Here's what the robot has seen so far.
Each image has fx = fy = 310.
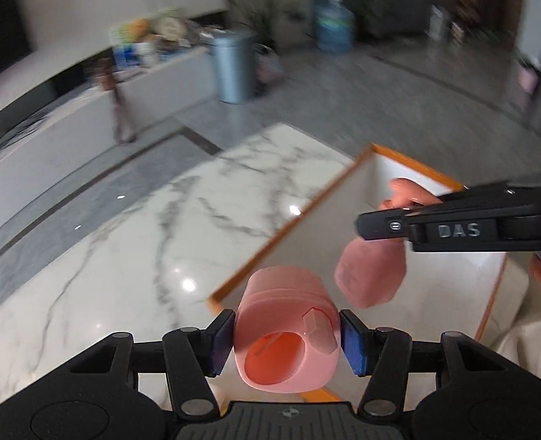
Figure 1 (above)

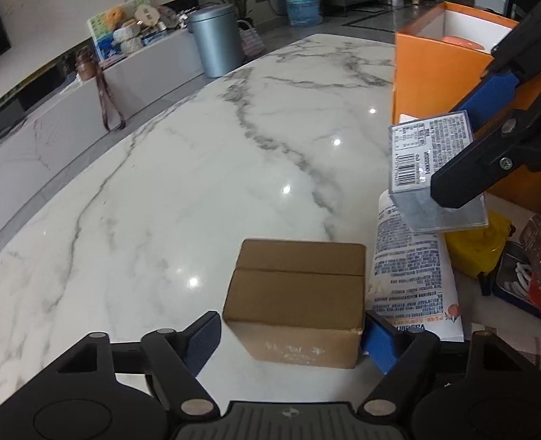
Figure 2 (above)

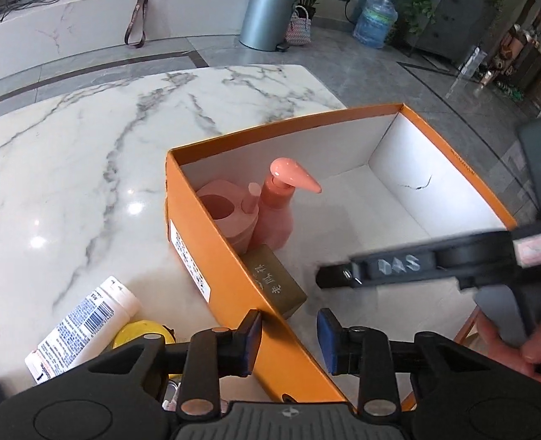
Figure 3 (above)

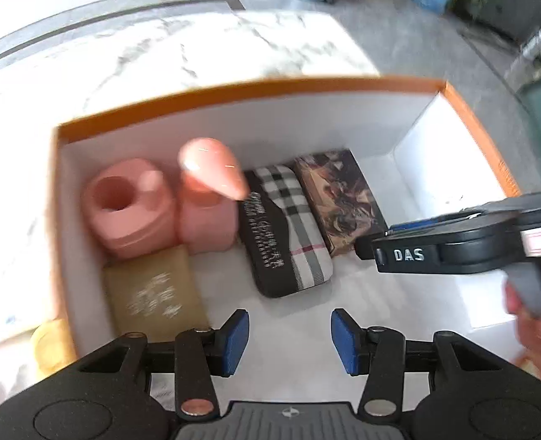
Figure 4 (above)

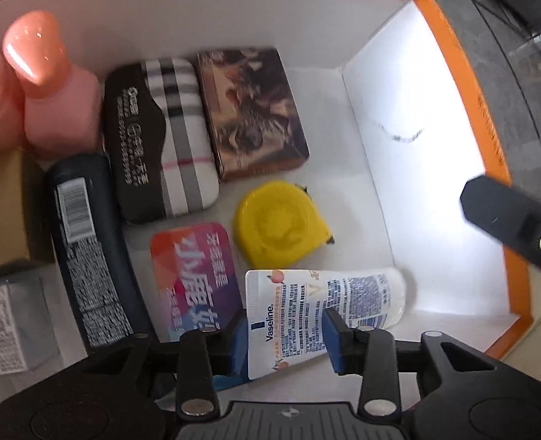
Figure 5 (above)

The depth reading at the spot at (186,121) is 6.3 in.
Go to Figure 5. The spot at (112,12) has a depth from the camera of 4.4 in.
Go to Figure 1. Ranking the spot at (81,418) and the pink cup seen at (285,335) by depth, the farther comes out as the pink cup seen at (285,335).
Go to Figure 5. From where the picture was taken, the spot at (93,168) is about 5.4 in away.
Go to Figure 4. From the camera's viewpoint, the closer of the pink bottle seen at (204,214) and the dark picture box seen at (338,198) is the pink bottle.
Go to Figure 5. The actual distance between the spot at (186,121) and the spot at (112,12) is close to 3.0 in.
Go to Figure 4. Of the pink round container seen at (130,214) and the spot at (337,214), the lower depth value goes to the pink round container seen at (130,214).
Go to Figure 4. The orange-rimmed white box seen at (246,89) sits 8.1 in from the camera.
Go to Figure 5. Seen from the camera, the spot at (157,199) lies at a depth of 5.9 in.
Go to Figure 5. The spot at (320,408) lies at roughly 2.3 in from the camera.
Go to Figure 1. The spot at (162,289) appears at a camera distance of 16.2 in.
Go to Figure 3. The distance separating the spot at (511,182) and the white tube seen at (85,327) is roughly 84.9 in.
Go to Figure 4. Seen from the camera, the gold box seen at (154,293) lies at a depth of 8.2 in.
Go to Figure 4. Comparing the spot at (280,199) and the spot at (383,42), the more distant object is the spot at (383,42).
